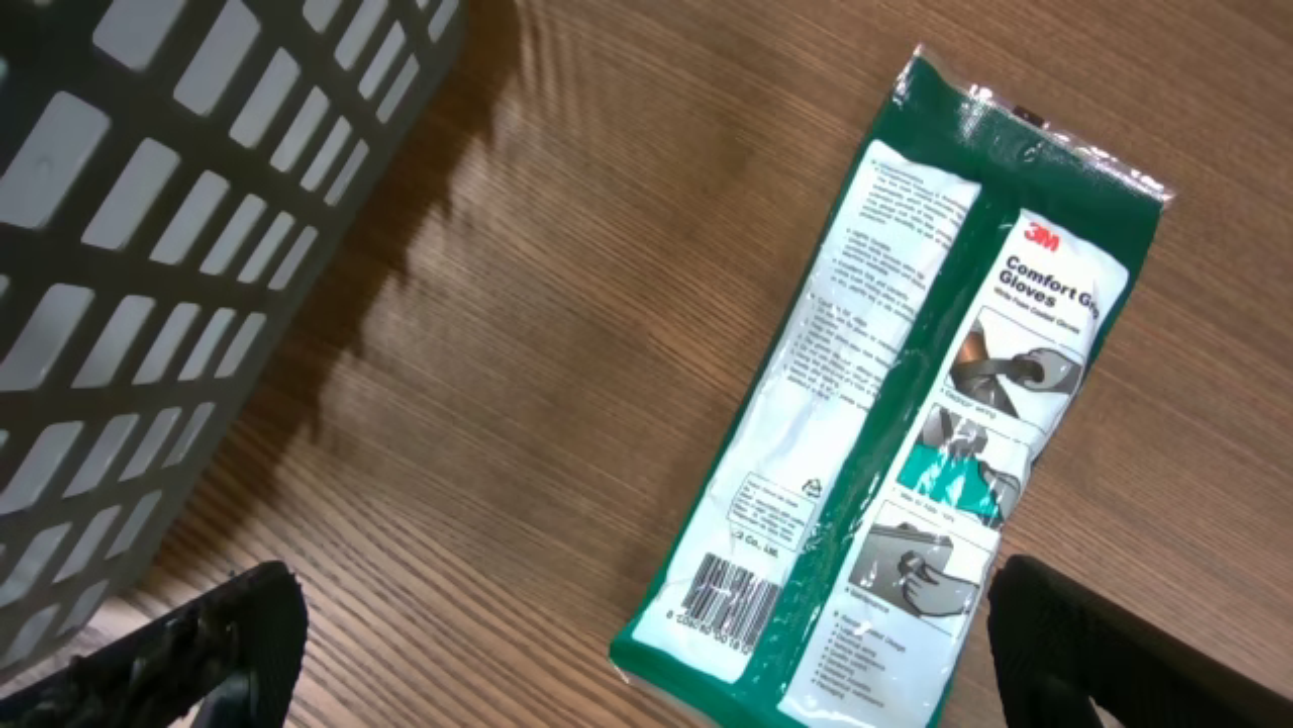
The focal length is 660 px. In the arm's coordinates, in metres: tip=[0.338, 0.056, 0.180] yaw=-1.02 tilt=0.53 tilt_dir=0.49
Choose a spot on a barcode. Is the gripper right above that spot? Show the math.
Barcode: pixel (730, 599)
Going straight down, the gripper lands at: (632, 476)
Error right in the picture ≈ 0.041 m
Error up in the picture ≈ -0.048 m
Picture right, in the arm's axes = (cos(yaw), sin(yaw)) = (cos(-1.02), sin(-1.02)) = (0.523, -0.852)
Picture up, in the arm's axes = (-sin(yaw), cos(yaw)) = (0.852, 0.523)
Move = error right × picture right + error up × picture up = 0.041 × (0.523, -0.852) + (-0.048) × (0.852, 0.523) = (-0.019, -0.060) m
Target = tip + move = (0.338, 0.056) + (-0.019, -0.060) = (0.319, -0.004) m
Length of the move = √((-0.019)² + (-0.060)²) = 0.063 m
Lined up (within 0.02 m)? 0.063 ≥ 0.02, so no
